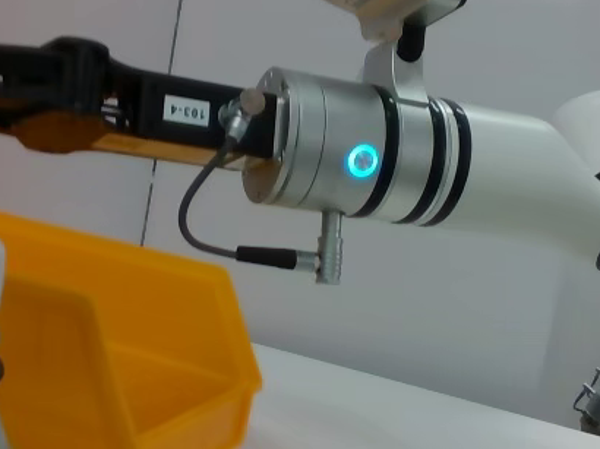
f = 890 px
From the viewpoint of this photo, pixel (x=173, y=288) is fifty-two centimetres away.
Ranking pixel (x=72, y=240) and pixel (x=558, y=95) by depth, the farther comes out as pixel (x=558, y=95).
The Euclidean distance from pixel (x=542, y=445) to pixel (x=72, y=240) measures thirty-nine centimetres.
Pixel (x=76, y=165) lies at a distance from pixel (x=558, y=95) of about forty-four centimetres.
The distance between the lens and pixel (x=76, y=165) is eighty-three centimetres.
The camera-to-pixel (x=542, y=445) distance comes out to sixty-nine centimetres.
